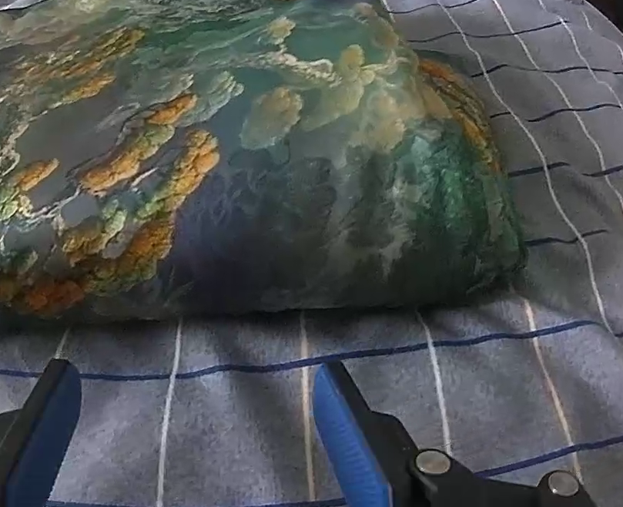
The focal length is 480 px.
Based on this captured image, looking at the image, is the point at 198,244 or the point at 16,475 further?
the point at 198,244

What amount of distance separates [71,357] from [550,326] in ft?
0.630

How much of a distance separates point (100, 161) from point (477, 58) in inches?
10.59

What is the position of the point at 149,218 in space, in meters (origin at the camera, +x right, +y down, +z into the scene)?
(-0.051, -0.011, 0.144)

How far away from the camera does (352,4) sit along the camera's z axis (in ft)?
0.745

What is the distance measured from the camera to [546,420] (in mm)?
152

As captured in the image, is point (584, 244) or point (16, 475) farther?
point (584, 244)

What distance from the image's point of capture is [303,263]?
15.5cm

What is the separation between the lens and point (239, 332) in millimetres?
174

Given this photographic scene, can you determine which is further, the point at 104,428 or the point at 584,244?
the point at 584,244

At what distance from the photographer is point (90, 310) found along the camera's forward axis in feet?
0.503

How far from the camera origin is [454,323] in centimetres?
17.9

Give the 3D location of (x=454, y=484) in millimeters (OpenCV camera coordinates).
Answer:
(28, 40, 75)

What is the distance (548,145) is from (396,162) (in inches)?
5.71

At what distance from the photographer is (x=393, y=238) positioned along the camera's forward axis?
0.517 feet

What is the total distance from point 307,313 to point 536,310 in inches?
3.80

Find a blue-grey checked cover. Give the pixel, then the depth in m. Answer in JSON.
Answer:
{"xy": [588, 247], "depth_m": 0.202}

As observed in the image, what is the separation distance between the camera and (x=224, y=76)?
177mm
